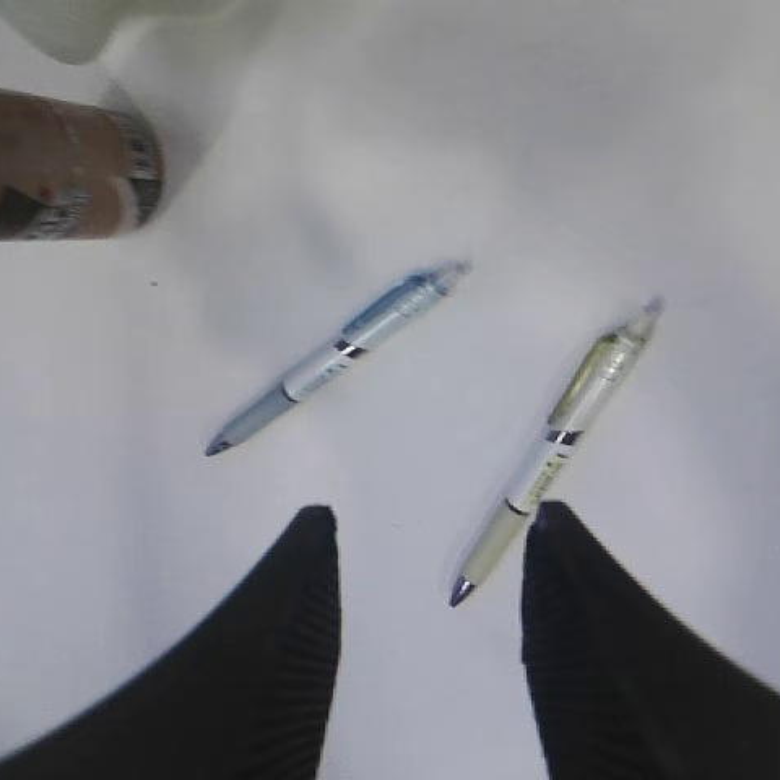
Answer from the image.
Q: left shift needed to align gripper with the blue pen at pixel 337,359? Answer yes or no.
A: Yes.
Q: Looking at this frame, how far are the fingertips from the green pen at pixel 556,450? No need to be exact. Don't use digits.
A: Twenty centimetres.
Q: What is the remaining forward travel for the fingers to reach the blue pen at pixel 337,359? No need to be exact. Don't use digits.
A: Twenty-one centimetres.
